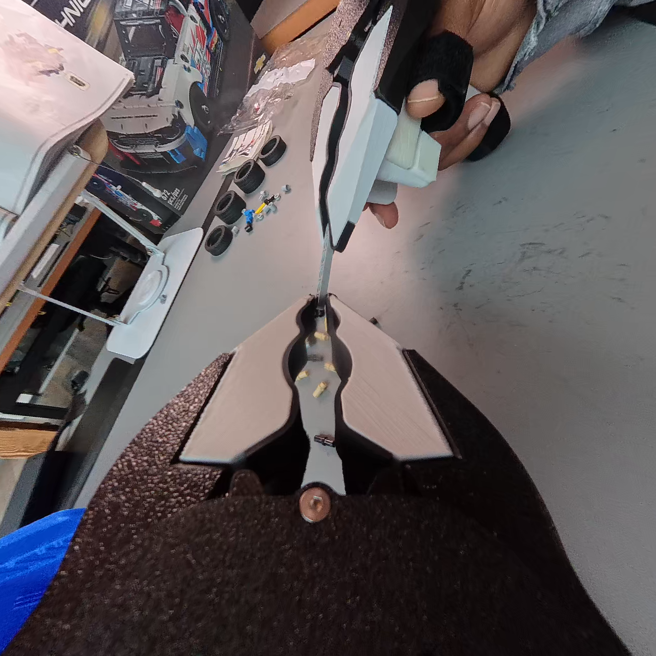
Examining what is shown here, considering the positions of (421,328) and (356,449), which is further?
(421,328)

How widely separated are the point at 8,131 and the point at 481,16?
440 millimetres

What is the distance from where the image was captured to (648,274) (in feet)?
0.441

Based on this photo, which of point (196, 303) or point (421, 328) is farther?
point (196, 303)

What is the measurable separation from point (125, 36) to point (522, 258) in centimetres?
62.0

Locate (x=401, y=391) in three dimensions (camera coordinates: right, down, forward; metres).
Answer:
(0.022, 0.019, 0.081)

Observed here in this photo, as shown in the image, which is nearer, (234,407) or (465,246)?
(234,407)

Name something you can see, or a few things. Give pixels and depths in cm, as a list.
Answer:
- grey table (497, 355): 15.6 cm
- thin grey holed beam (326, 273): 14.4 cm
- booklet (42, 78): 32.3 cm
- toy box (160, 106): 45.9 cm

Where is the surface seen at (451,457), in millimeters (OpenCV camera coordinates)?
(29, 30, 64)

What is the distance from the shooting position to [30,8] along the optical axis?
331 mm

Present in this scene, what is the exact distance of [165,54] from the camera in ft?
1.462

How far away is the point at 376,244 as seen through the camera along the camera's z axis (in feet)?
0.780

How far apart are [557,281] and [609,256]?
25mm

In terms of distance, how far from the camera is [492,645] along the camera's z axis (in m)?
0.037

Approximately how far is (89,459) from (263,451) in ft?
1.438

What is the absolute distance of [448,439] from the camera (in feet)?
0.223

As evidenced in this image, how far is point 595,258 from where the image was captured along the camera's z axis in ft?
0.488

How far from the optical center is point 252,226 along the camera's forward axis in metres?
0.366
